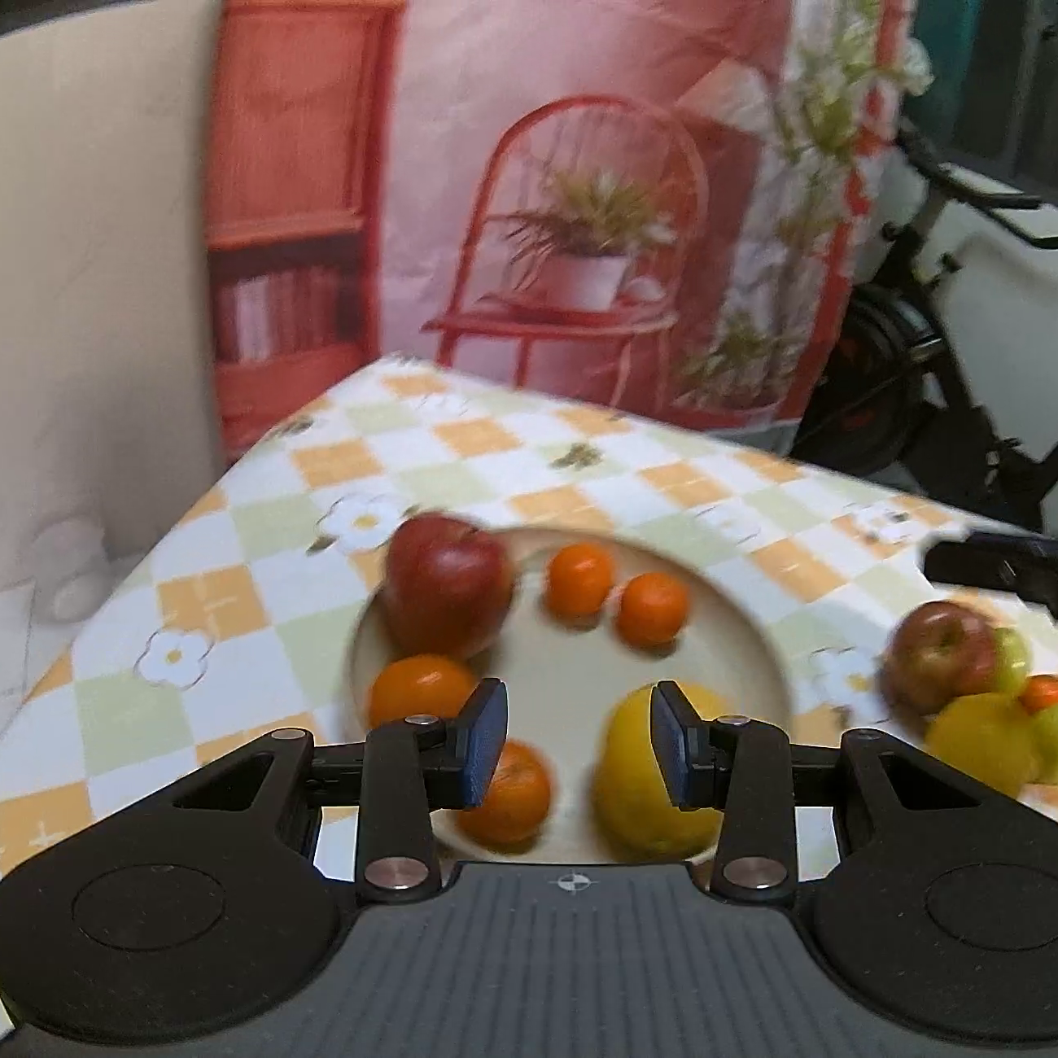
Say which is more distant from the camera: the yellow lemon at (630, 798) or the apple at (449, 574).
A. the apple
B. the yellow lemon
A.
Ignore everything else; how wide is the apple at (449, 574)?
A. 55 mm
B. 197 mm
C. 104 mm
D. 373 mm
A.
Given the beige plate at (567, 677) and the exercise bike at (870, 417), return the one closer to the camera.
A. the beige plate
B. the exercise bike
A.
